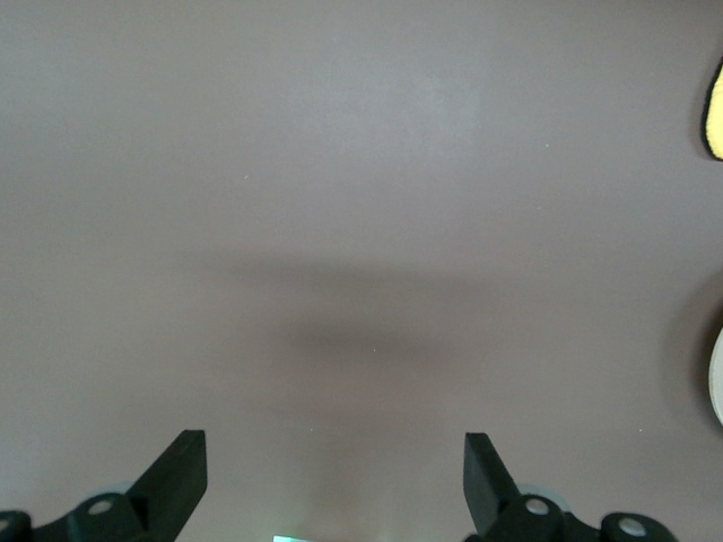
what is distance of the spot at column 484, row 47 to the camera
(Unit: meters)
0.506 meters

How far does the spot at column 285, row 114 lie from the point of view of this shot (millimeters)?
534 millimeters

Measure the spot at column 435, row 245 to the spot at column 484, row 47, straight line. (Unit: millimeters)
238 millimeters

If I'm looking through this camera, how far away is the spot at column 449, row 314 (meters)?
0.579 meters

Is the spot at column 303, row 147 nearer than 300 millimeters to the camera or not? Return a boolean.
False

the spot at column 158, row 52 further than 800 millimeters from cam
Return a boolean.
False

